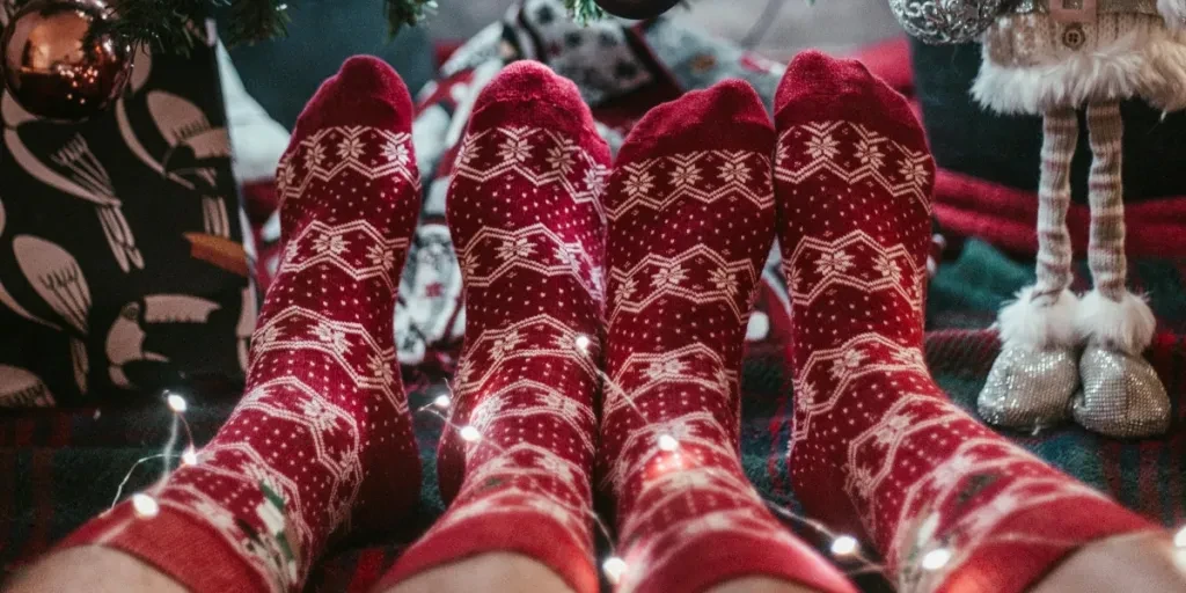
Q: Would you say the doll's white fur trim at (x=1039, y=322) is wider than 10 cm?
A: no
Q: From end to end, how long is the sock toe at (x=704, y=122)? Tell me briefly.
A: It's about 8.8 cm long.
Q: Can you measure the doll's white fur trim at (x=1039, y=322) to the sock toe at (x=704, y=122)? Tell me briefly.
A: About 23.9 cm, straight-line.
